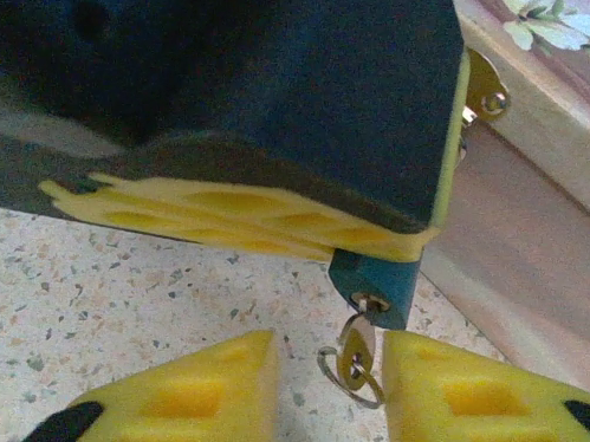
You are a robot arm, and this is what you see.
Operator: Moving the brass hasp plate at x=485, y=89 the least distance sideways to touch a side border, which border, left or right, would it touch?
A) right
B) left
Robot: A
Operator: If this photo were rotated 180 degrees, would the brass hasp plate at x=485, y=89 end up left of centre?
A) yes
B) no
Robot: A
